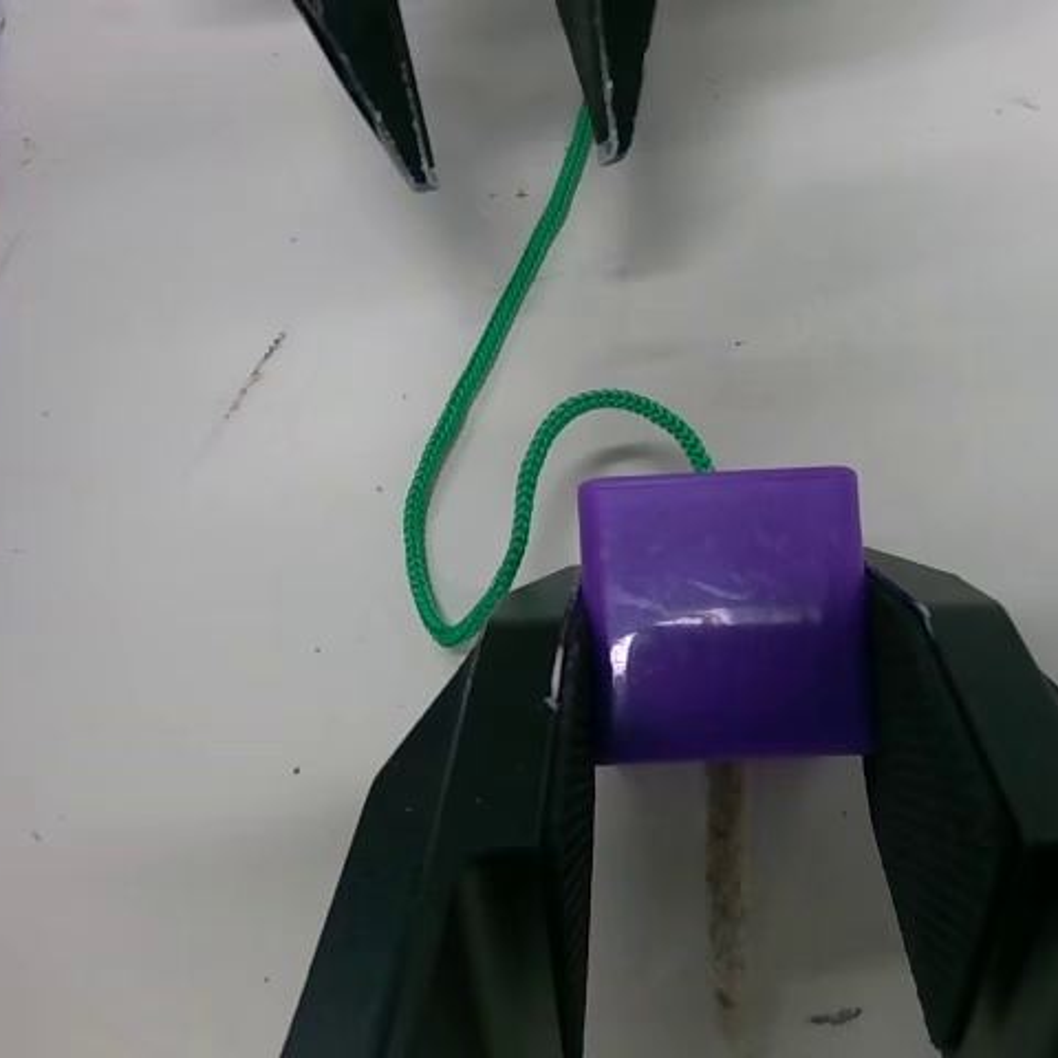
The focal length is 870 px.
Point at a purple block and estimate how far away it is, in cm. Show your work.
Pixel: (719, 578)
Edges: (719, 475), (731, 759)
Size in pixels = sqrt((731 - 719)^2 + (759 - 475)^2) = 284 px
True size ≈ 2.7 cm
Depth = focal length * true size / size in pixels = 870 * 2.7 / 284 = 8.3 cm
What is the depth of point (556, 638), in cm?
7.7
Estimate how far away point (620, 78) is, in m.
0.097
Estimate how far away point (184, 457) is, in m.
0.121
